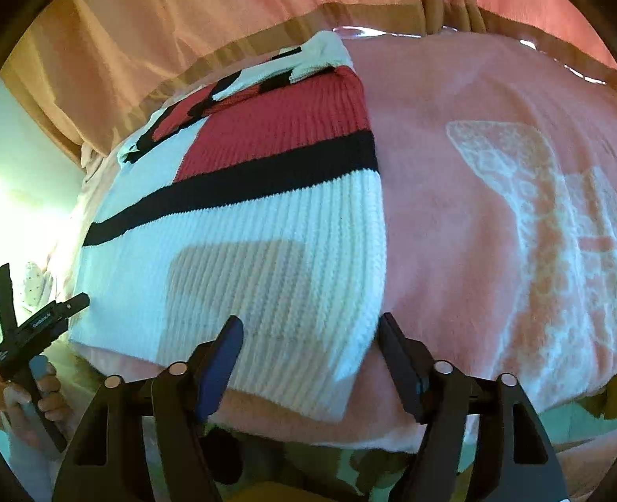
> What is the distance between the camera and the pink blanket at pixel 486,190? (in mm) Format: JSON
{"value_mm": 101}
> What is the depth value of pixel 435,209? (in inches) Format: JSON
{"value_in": 4.3}
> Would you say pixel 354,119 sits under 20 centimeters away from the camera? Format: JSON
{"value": true}
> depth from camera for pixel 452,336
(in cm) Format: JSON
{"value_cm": 8.2}
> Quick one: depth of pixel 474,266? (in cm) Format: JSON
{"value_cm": 9.0}
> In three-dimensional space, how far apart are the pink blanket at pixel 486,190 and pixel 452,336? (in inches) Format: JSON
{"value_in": 3.1}
